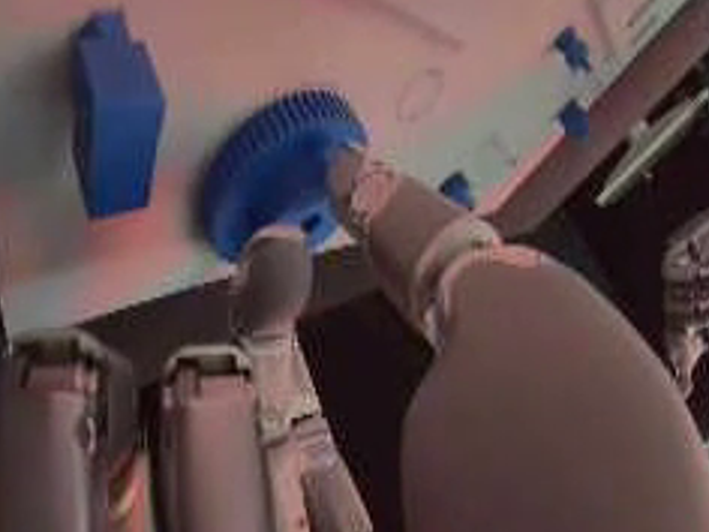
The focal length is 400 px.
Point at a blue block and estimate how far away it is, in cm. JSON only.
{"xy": [118, 106], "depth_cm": 5.1}
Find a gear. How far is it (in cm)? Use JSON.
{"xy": [286, 160], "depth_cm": 11.1}
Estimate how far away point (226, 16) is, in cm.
7.4
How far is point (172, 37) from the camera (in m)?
0.07
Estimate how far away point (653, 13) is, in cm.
20.4
